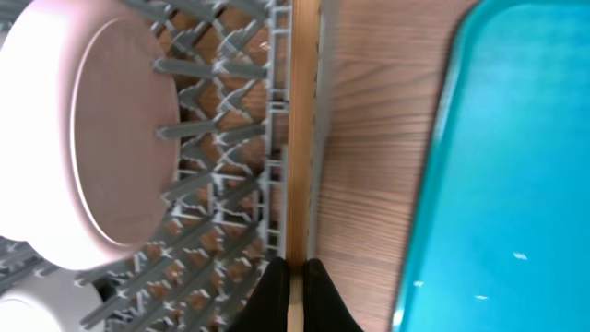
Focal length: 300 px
Input: Which of the point at (194,205) and the point at (558,91) is at the greater distance from the camera? Reply in plain English.
Output: That's the point at (194,205).
Input: Along the viewing direction, how far away is the point at (366,200)? Reply in plain English.
Output: I'd say 0.300m.
Input: Give me the direct distance from the point at (79,73) to the point at (366,200). Reply in plain English.
Output: Close to 0.248m.
Input: what depth is the point at (417,234) at
Reply in plain English.
Output: That's 0.287m.
